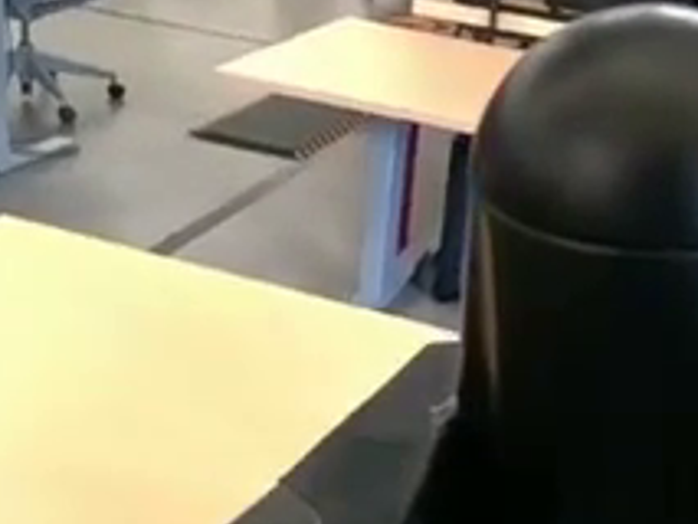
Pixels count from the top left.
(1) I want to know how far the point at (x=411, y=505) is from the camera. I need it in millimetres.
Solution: The point at (x=411, y=505) sits about 73 mm away.
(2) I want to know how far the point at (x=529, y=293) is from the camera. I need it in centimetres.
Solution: 8.1 cm, roughly.
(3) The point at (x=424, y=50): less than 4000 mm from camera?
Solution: Yes
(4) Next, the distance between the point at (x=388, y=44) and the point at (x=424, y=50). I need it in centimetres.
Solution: My estimate is 10.0 cm.
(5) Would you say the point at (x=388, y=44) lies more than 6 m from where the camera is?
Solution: No
